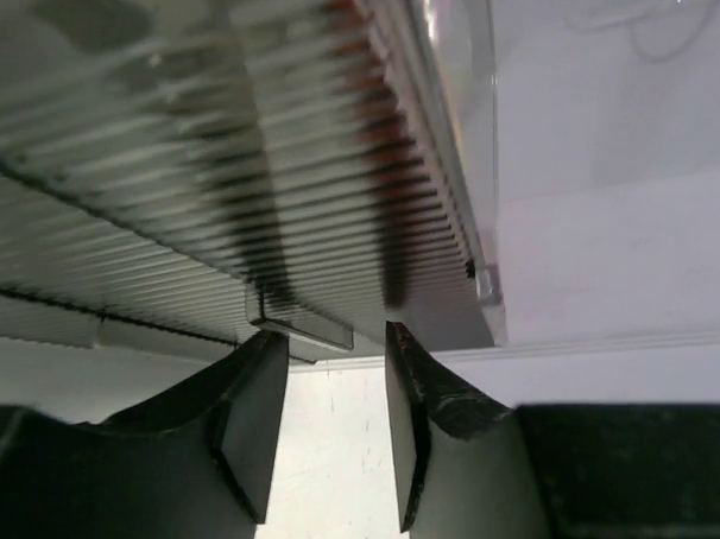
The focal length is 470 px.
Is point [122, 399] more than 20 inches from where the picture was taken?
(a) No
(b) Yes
a

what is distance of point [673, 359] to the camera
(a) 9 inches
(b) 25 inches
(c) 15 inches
b

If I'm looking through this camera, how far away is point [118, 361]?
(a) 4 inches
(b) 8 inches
b

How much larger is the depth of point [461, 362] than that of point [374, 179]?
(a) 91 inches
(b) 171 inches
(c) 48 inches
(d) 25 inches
d

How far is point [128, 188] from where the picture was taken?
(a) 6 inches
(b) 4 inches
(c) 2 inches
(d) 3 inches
d

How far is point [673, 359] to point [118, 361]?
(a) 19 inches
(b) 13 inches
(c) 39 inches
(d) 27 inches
d

